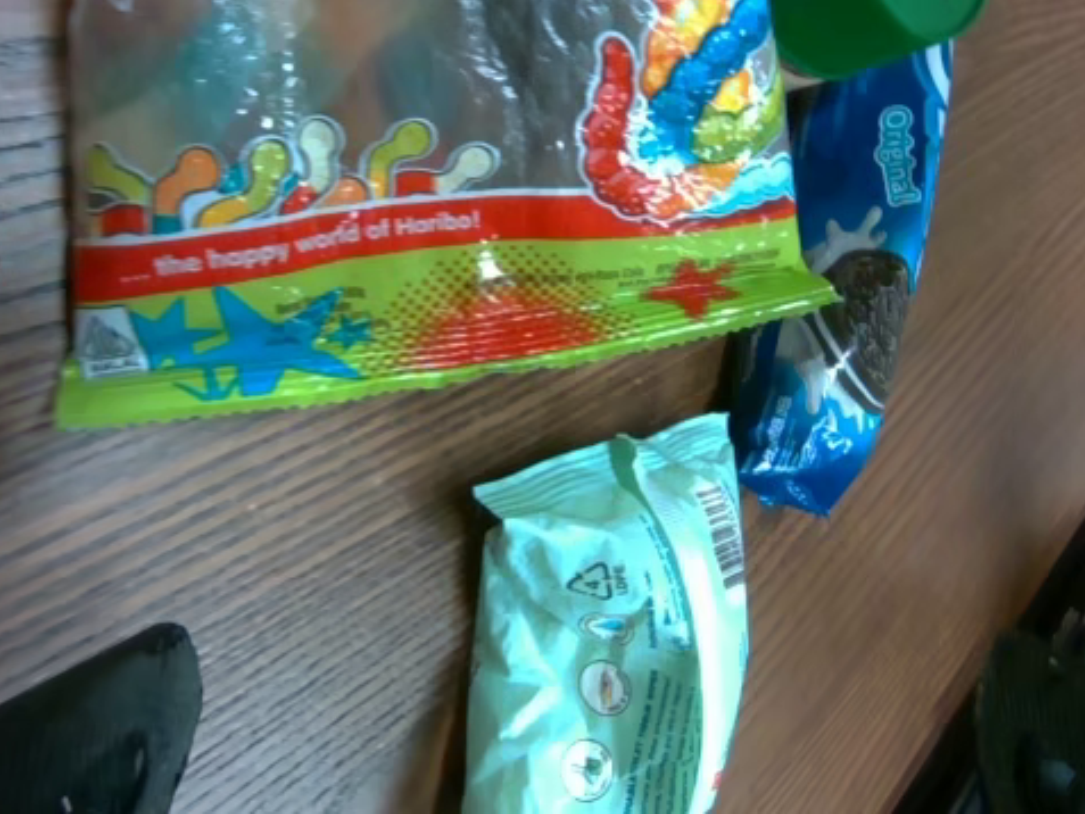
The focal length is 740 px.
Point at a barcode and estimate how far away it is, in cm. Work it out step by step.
Pixel: (715, 499)
Endpoints: (712, 488), (740, 584)
Size in the image = √((740 − 712)² + (584 − 488)²) = 100 px
True size ≈ 2.4 cm
Distance = focal length × true size / size in the image = 740 × 2.4 / 100 = 17.8 cm
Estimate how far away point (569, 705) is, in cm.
17.1
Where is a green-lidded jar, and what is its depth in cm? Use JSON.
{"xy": [845, 32], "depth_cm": 12.5}
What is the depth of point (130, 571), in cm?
13.1
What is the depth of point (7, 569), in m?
0.119
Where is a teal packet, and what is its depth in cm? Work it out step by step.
Pixel: (608, 667)
Endpoints: (478, 613), (744, 613)
Size in the image = 744 − 478 = 266 px
True size ≈ 6.2 cm
Distance = focal length × true size / size in the image = 740 × 6.2 / 266 = 17.2 cm
